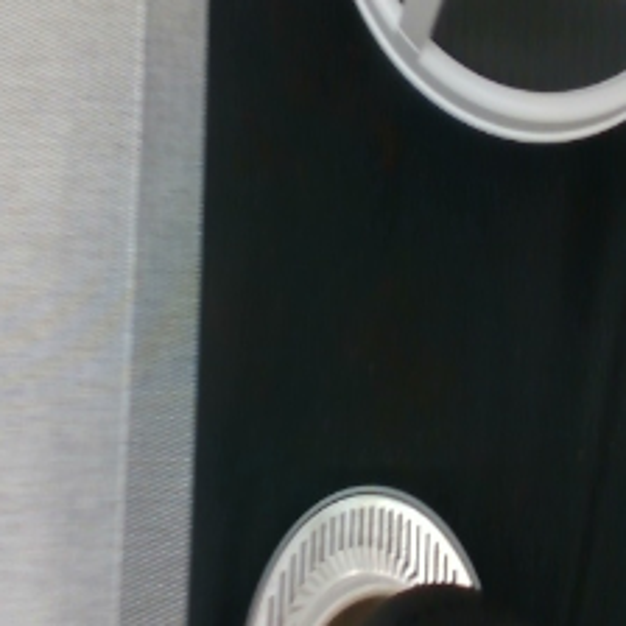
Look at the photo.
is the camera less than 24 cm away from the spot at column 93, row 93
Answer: No
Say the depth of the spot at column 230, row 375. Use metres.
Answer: 0.438 m
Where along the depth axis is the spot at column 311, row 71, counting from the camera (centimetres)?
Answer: 46.0 cm
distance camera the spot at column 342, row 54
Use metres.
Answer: 0.463 m
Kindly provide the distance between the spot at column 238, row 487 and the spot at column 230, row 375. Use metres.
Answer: 0.047 m
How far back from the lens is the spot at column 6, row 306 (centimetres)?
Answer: 43.4 cm
